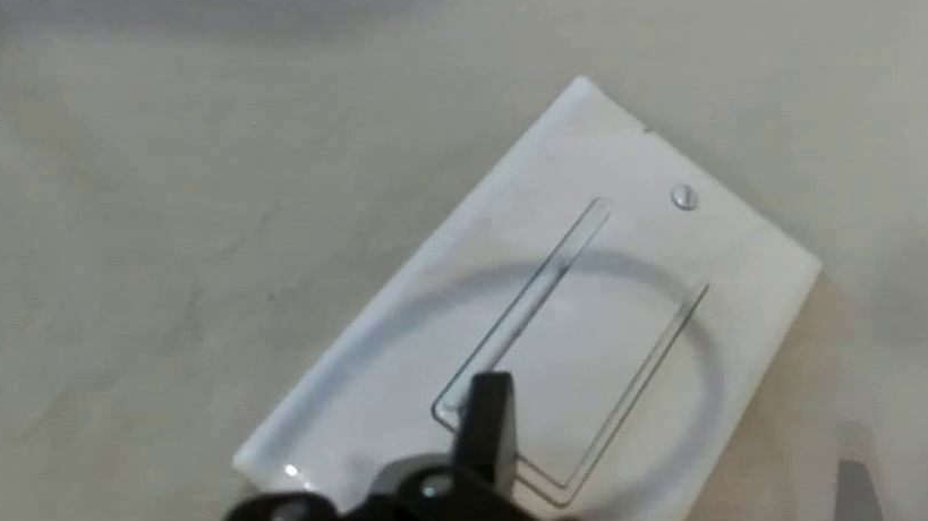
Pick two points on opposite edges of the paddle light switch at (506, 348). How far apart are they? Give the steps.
Real span ≈ 8.1 cm
Edges: (402, 267), (696, 497)
Apparent span = √((696 - 402)² + (497 - 267)²) = 373 px
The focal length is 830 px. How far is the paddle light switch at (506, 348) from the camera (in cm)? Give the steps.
Distance = focal length × real span / apparent span = 830 × 8.1 / 373 = 18.0 cm
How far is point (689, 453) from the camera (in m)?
0.183
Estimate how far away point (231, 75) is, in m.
0.181
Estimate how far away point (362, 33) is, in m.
0.196
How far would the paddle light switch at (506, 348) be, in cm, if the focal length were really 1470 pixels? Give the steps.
Distance = focal length × real span / apparent span = 1470 × 8.1 / 373 = 31.9 cm
